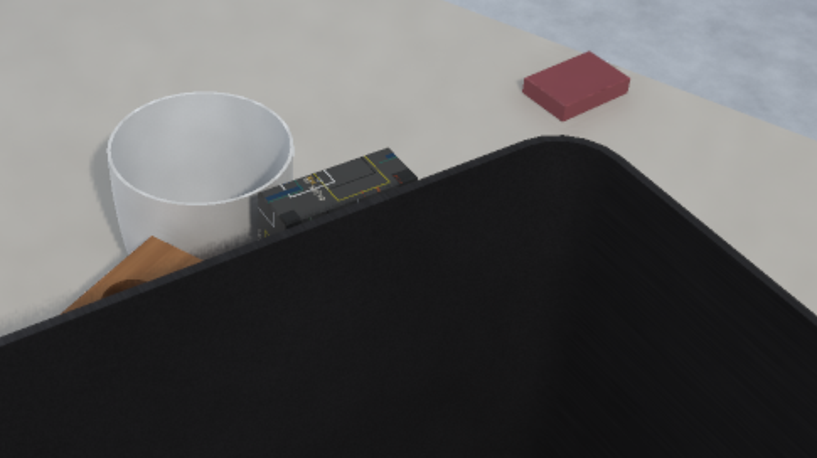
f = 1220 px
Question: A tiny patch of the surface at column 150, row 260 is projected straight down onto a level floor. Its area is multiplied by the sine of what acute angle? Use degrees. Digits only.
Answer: 90

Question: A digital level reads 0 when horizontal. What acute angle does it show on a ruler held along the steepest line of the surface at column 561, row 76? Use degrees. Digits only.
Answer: 0

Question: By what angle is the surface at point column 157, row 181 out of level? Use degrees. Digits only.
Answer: 84

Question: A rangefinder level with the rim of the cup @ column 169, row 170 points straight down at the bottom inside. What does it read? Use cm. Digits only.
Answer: 6.4

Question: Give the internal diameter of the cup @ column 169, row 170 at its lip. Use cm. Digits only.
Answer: 7.9

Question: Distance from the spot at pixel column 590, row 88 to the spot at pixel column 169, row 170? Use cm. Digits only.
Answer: 24.8

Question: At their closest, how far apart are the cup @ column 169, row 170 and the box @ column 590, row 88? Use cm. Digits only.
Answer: 18.2

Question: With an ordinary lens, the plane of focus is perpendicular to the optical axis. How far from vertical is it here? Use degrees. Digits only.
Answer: 42

